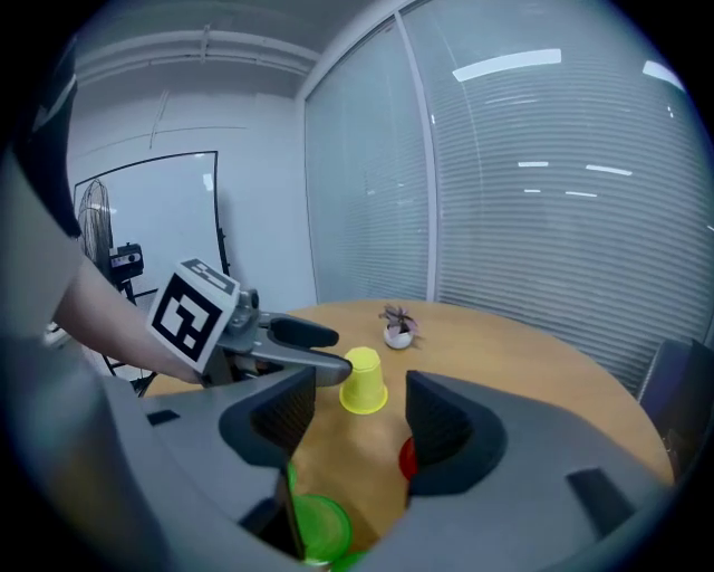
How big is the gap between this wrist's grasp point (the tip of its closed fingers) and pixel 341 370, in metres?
0.05

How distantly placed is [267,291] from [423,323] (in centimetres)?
132.2

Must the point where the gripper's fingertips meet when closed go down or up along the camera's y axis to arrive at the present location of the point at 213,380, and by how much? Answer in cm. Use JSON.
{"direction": "down", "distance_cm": 2.6}

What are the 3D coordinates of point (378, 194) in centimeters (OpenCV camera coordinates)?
(8.9, -43.6, 74.7)

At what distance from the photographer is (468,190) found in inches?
18.39

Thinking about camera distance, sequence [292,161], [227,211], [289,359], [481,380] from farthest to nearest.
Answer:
[292,161], [227,211], [481,380], [289,359]

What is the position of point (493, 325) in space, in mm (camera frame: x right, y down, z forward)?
(374, 111, 394)

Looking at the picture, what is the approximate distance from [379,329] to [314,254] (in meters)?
1.11

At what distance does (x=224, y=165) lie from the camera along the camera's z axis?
3.148 ft

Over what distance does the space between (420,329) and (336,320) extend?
241 millimetres

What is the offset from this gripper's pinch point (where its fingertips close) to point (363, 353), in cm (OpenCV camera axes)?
(1.1, 4.1, 11.8)

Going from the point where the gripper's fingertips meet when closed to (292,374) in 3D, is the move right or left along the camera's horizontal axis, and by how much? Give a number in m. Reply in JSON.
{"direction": "left", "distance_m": 0.031}

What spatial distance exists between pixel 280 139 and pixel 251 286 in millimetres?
1306

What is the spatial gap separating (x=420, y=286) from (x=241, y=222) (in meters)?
1.38

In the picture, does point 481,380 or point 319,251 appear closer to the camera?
point 481,380

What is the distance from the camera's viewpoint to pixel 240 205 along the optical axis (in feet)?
3.60

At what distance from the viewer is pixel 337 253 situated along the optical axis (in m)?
1.11

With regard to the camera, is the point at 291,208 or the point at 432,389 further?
the point at 291,208

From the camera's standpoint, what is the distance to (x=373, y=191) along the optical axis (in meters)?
0.77

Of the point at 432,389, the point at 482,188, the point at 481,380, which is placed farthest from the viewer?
the point at 482,188

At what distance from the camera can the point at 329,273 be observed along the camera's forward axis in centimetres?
124.2

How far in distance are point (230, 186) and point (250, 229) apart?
15.74 inches

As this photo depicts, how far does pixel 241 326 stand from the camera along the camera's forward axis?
0.419 feet

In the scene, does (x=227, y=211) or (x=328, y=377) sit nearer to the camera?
(x=328, y=377)

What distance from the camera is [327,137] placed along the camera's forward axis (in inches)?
36.82

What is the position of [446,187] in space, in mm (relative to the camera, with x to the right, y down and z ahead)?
(312, -357, 518)

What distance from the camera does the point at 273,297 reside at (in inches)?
54.19
